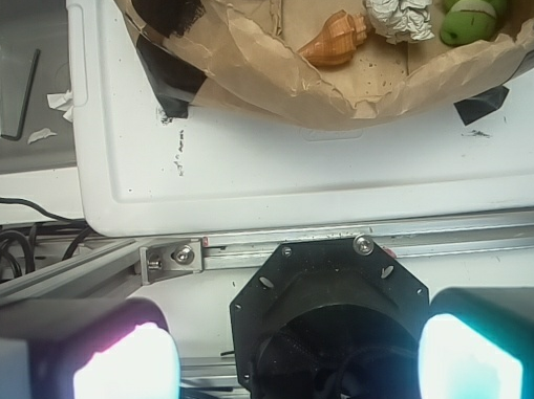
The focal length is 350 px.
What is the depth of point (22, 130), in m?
0.294
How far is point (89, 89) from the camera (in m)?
0.278
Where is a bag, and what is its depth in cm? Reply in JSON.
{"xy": [281, 80], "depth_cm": 16.4}
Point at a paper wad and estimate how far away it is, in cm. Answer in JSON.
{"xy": [398, 2], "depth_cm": 22.9}
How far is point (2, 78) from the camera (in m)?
0.295
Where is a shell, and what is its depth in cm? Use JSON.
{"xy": [335, 38], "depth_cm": 25.2}
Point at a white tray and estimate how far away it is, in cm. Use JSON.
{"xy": [364, 164], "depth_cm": 27.6}
